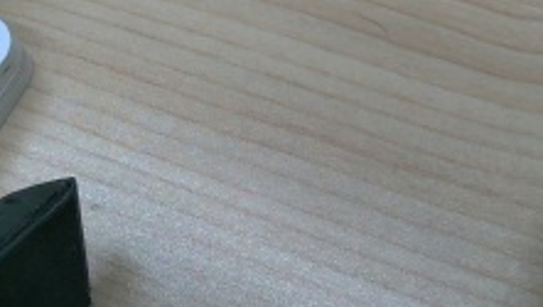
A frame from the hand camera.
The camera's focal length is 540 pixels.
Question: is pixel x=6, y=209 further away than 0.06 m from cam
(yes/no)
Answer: Yes

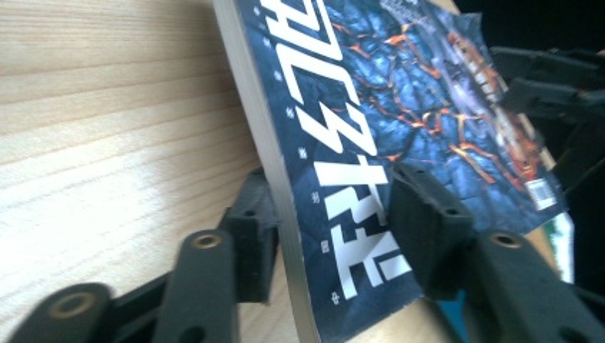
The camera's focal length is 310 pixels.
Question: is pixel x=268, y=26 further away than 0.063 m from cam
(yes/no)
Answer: Yes

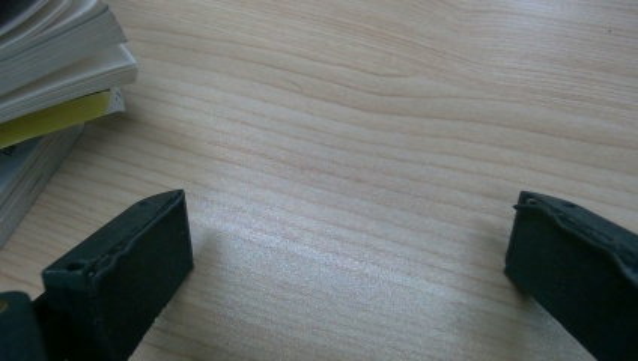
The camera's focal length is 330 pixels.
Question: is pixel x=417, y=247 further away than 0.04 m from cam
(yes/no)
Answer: Yes

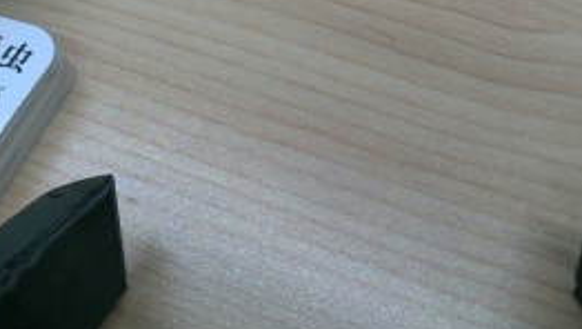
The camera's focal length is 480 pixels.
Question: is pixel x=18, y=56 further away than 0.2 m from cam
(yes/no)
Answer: No

